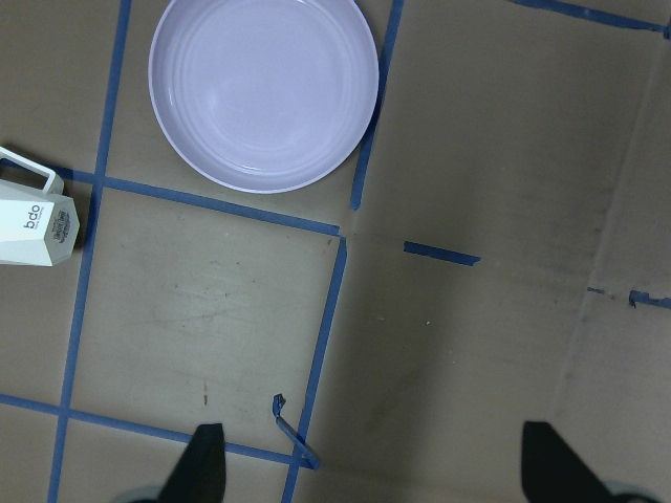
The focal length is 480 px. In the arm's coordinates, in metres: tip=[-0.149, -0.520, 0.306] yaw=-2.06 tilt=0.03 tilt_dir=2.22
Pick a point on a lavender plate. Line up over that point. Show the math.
Lavender plate: pixel (263, 92)
Going straight down, the gripper lands at: (355, 269)
Offset right in the picture ≈ -0.083 m
Offset up in the picture ≈ 0.165 m
Picture right, in the arm's axes = (cos(yaw), sin(yaw)) = (cos(-2.06), sin(-2.06)) = (-0.470, -0.883)
Picture up, in the arm's axes = (-sin(yaw), cos(yaw)) = (0.883, -0.470)
Move = offset right · picture right + offset up · picture up = -0.083 · (-0.470, -0.883) + 0.165 · (0.883, -0.470) = (0.185, -0.004) m
New position = tip + move = (-0.149, -0.520) + (0.185, -0.004) = (0.036, -0.524) m
Distance to move = √(0.185² + (-0.004)²) = 0.185 m
Lined up before the move (within 0.02 m)? 0.185 ≥ 0.02, so no
